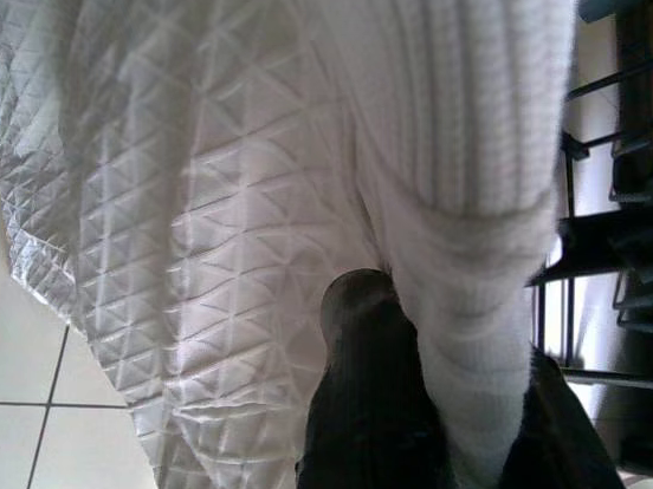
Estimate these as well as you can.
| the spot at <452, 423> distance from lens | 6 centimeters |
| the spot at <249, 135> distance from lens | 12 centimeters |
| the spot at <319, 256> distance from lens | 12 centimeters |
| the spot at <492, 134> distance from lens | 6 centimeters |
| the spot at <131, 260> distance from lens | 16 centimeters |
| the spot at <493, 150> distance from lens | 6 centimeters |
